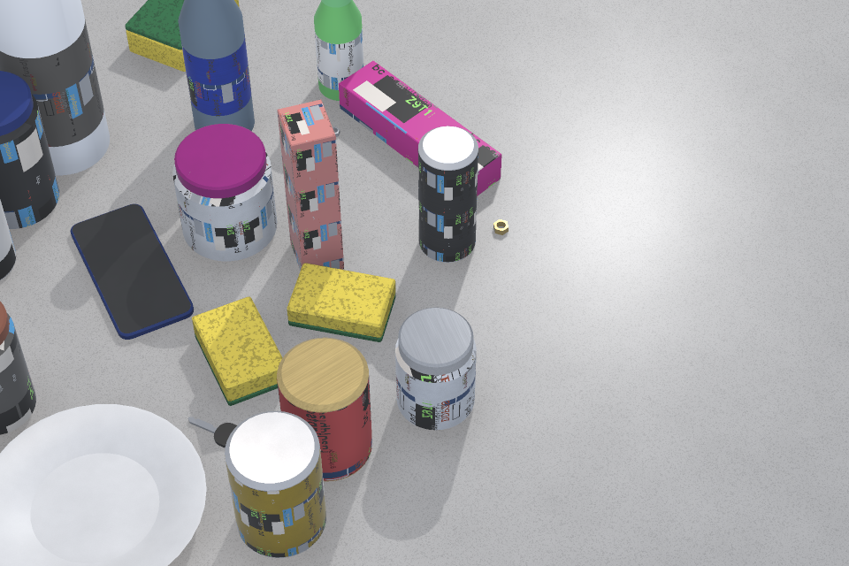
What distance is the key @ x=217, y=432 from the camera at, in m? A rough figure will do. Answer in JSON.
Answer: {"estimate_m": 1.4}
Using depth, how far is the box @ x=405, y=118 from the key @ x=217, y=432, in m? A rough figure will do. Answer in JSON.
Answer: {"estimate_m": 0.4}
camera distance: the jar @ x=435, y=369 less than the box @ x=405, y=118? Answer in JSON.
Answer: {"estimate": true}
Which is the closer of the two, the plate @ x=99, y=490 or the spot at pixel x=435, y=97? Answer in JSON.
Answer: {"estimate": "plate @ x=99, y=490"}
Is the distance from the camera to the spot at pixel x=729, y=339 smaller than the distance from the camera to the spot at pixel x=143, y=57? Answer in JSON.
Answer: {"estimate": true}
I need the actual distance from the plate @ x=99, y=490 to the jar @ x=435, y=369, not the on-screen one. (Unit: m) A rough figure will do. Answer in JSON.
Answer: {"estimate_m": 0.3}
